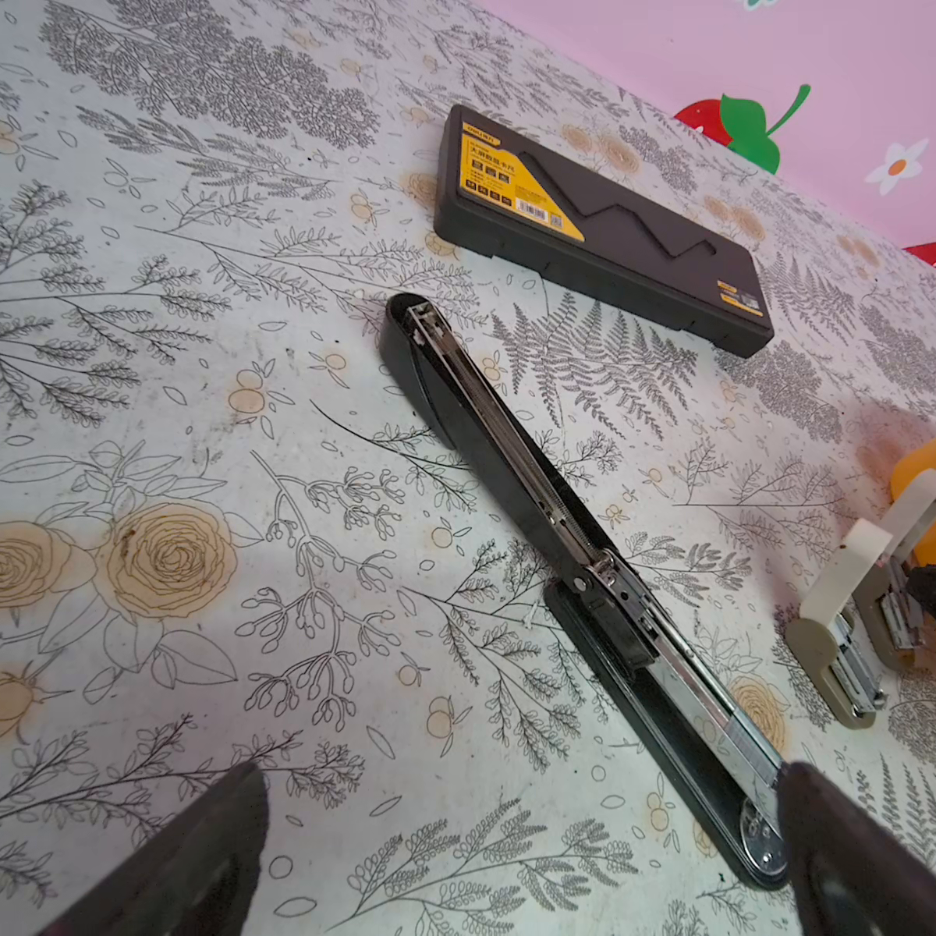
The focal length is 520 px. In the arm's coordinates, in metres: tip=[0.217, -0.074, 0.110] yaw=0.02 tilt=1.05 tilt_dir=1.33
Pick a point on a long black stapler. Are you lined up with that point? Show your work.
Long black stapler: pixel (717, 758)
Where the gripper would land if lowered straight down: (392, 804)
Gap right in the image ≈ 0.128 m
Gap up in the image ≈ 0.014 m
Image right, in the arm's axes = (cos(yaw), sin(yaw)) = (cos(0.02), sin(0.02)) = (1.000, 0.020)
Image up, in the arm's axes = (-sin(yaw), cos(yaw)) = (-0.020, 1.000)
Move = gap right * image right + gap up * image up = 0.128 * (1.000, 0.020) + 0.014 * (-0.020, 1.000) = (0.128, 0.017) m
Target = tip + move = (0.217, -0.074) + (0.128, 0.017) = (0.345, -0.057) m
Length of the move = sqrt(0.128^2 + 0.017^2) = 0.129 m
Lined up (within 0.02 m)? 0.129 >= 0.02, so no
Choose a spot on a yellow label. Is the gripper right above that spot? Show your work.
Yellow label: pixel (494, 173)
Where the gripper would land if lowered straight down: (392, 804)
Gap right in the image ≈ 0.015 m
Gap up in the image ≈ 0.300 m
Image right, in the arm's axes = (cos(yaw), sin(yaw)) = (cos(0.02), sin(0.02)) = (1.000, 0.020)
Image up, in the arm's axes = (-sin(yaw), cos(yaw)) = (-0.020, 1.000)
Move = gap right * image right + gap up * image up = 0.015 * (1.000, 0.020) + 0.300 * (-0.020, 1.000) = (0.009, 0.300) m
Target = tip + move = (0.217, -0.074) + (0.009, 0.300) = (0.226, 0.226) m
Length of the move = sqrt(0.009^2 + 0.300^2) = 0.300 m
Lined up (within 0.02 m)? 0.300 >= 0.02, so no
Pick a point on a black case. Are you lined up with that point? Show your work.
Black case: pixel (654, 264)
Where the gripper would land if lowered straight down: (392, 804)
Gap right in the image ≈ 0.132 m
Gap up in the image ≈ 0.290 m
Image right, in the arm's axes = (cos(yaw), sin(yaw)) = (cos(0.02), sin(0.02)) = (1.000, 0.020)
Image up, in the arm's axes = (-sin(yaw), cos(yaw)) = (-0.020, 1.000)
Move = gap right * image right + gap up * image up = 0.132 * (1.000, 0.020) + 0.290 * (-0.020, 1.000) = (0.126, 0.293) m
Target = tip + move = (0.217, -0.074) + (0.126, 0.293) = (0.343, 0.219) m
Length of the move = sqrt(0.126^2 + 0.293^2) = 0.319 m
Lined up (within 0.02 m)? 0.319 >= 0.02, so no
